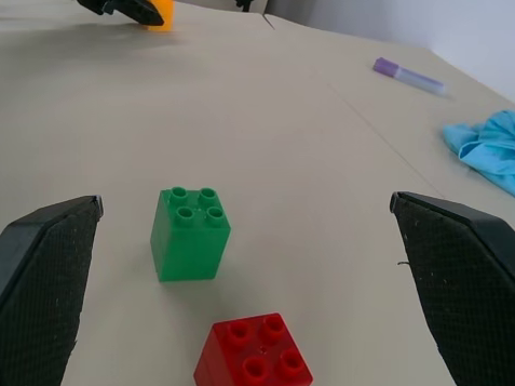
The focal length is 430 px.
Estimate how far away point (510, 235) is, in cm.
7.2
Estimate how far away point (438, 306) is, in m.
0.08
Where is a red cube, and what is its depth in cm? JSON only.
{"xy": [253, 374], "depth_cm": 15.5}
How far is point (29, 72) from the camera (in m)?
0.37
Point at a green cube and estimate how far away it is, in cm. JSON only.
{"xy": [189, 234], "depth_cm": 20.9}
